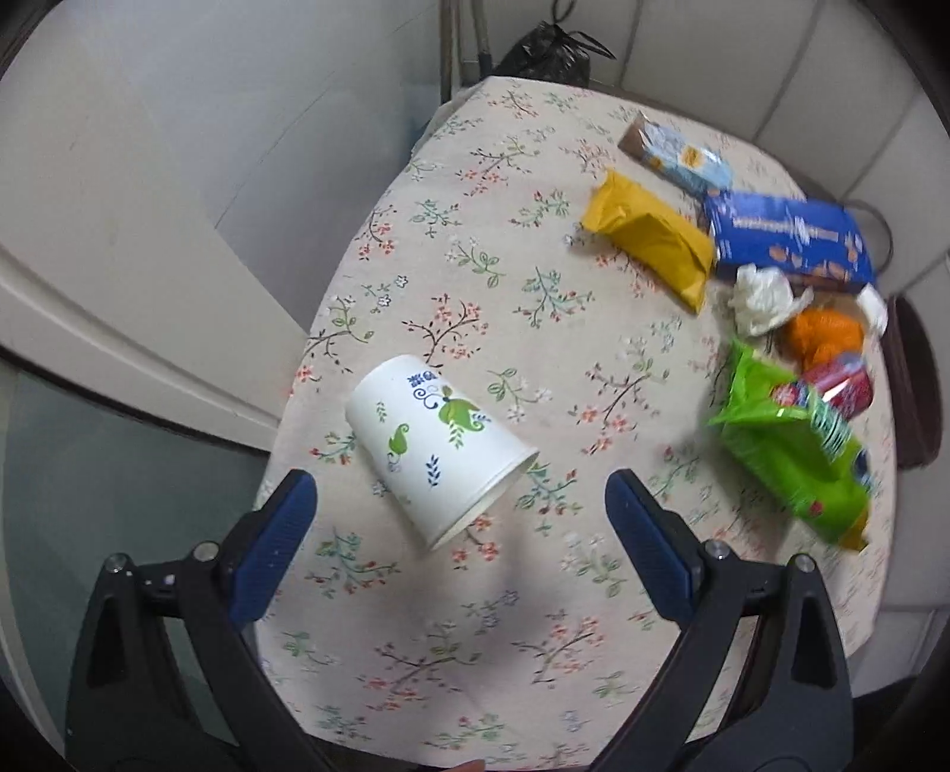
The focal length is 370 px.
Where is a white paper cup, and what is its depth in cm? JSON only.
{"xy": [436, 443], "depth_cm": 14.9}
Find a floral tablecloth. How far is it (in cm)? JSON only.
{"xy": [475, 623], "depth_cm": 17.6}
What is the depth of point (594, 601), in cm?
17.6
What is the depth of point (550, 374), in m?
0.22
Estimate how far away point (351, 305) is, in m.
0.24
